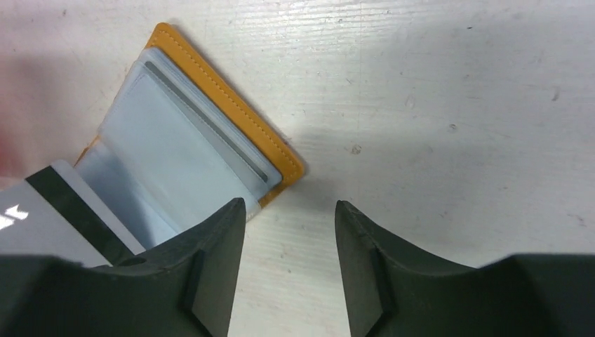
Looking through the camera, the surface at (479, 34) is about 4.7 in away.
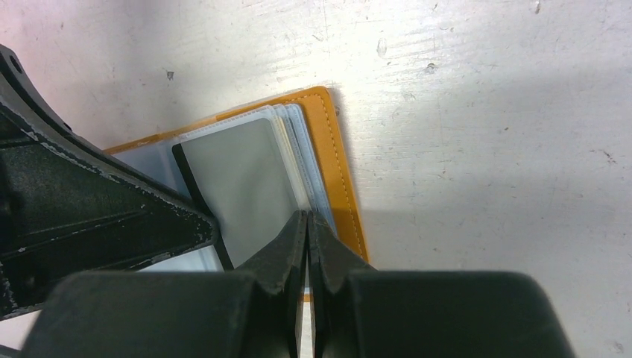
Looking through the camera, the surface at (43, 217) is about 4.9 in away.
